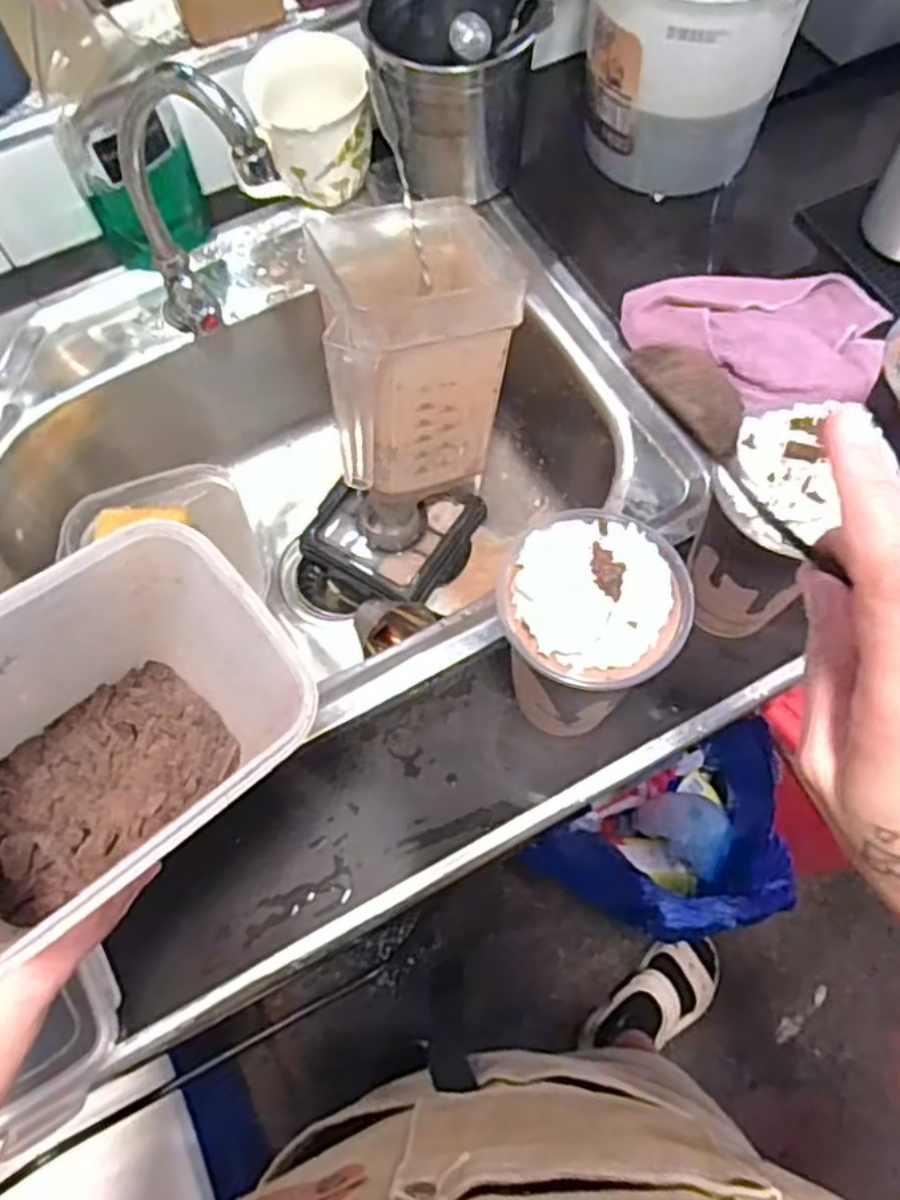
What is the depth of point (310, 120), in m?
0.62
